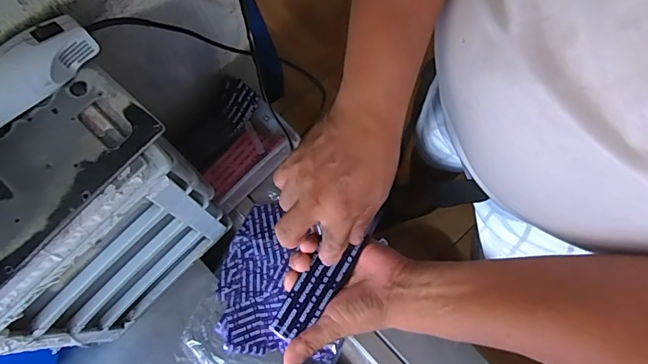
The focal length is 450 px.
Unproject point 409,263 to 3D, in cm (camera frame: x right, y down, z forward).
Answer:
(7.7, 7.4, 40.0)

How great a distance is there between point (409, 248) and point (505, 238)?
26.46 inches

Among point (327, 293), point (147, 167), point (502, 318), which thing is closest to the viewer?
point (502, 318)

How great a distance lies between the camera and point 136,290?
0.523 m

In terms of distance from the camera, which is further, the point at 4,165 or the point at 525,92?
the point at 4,165

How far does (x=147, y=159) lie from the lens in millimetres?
369

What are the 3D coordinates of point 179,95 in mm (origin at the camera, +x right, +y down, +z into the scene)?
(-192, -114, 592)

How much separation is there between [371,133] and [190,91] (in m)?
0.338

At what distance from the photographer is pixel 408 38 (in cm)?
33.2

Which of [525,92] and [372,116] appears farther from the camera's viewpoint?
[372,116]

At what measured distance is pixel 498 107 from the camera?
12.30 inches

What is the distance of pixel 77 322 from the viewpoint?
45.4cm

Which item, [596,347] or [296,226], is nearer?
[596,347]

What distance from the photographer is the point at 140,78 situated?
516 mm

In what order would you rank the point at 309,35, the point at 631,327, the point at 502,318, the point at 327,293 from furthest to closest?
the point at 309,35 → the point at 327,293 → the point at 502,318 → the point at 631,327

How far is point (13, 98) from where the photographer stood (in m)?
0.348

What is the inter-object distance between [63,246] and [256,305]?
277 mm

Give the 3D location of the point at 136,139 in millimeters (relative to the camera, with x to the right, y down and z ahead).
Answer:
(-156, -35, 370)

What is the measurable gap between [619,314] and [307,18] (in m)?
1.273

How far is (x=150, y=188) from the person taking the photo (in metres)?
0.370

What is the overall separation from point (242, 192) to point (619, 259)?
43.5 centimetres

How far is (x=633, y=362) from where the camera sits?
0.893 ft

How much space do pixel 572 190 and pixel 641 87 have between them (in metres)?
0.092
